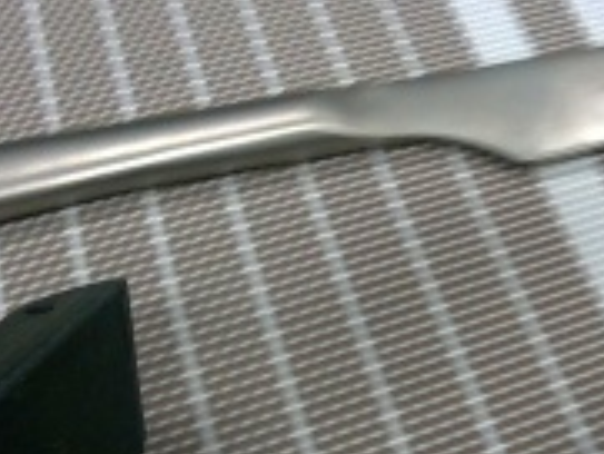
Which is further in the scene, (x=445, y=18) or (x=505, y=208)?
(x=445, y=18)

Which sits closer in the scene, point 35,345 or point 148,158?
point 35,345

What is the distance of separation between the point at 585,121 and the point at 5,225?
0.099m

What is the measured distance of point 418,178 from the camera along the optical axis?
0.124m

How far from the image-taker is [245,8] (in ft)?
0.480

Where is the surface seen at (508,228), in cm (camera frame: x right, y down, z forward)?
(3.5, 0.0, 11.8)

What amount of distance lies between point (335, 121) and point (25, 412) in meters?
0.072

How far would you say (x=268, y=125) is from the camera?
126 millimetres

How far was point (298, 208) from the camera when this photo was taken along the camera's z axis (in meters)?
0.123

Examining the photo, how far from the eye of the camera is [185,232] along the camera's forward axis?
12.3 centimetres

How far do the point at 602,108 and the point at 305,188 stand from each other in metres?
0.054

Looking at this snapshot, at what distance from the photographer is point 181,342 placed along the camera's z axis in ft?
0.372

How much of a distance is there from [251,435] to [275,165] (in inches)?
1.83

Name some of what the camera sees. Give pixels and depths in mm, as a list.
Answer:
- striped placemat (375, 352): 110 mm

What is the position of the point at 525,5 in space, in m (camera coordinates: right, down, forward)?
(0.044, -0.044, 0.142)

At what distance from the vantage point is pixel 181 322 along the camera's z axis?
11.5 centimetres

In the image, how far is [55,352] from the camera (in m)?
0.075

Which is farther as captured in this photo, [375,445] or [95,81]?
[95,81]
